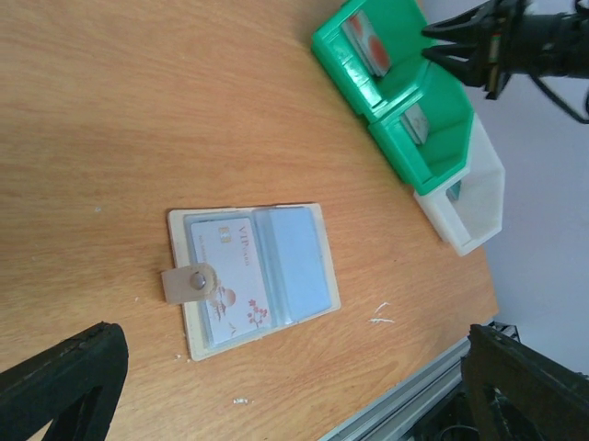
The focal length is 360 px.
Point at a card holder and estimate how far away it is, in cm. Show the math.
Position in the image: (269, 254)
Opposite edges: (245, 208), (265, 334)
Apparent span = √((265 - 245)² + (334 - 208)²) = 128 px
Actual span ≈ 10.1 cm
Depth = focal length × actual span / apparent span = 360 × 10.1 / 128 = 28.4 cm
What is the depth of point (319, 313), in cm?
32.3
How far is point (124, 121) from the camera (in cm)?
24.5
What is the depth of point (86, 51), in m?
0.237
